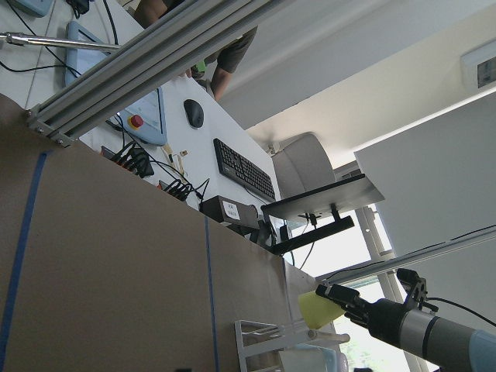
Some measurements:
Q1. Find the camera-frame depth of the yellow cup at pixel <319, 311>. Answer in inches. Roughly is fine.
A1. 29

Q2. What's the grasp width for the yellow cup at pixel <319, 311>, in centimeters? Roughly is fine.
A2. 7

